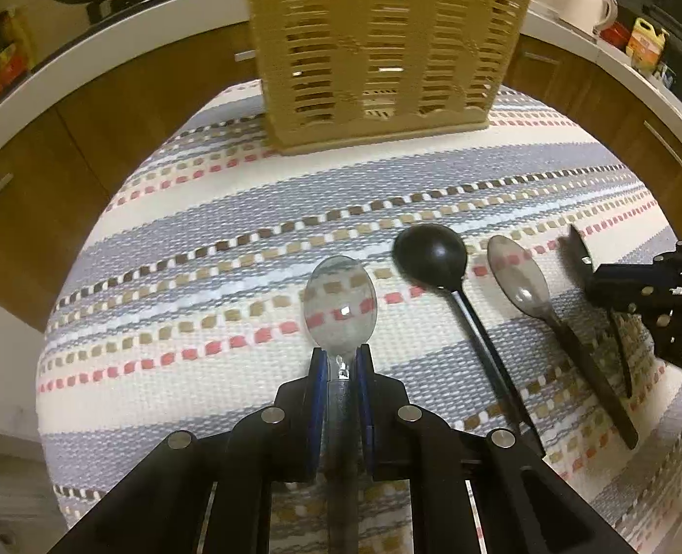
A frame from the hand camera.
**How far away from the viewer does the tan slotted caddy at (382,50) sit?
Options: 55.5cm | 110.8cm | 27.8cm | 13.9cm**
13.9cm

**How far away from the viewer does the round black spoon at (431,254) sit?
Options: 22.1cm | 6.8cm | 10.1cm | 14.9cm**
14.9cm

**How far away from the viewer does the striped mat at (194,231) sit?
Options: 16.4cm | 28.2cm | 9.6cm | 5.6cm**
16.4cm

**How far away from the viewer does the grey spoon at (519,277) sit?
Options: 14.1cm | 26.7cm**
14.1cm

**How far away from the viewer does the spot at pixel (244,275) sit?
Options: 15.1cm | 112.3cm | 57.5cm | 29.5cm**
15.1cm

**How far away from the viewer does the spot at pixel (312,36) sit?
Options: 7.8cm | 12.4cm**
12.4cm

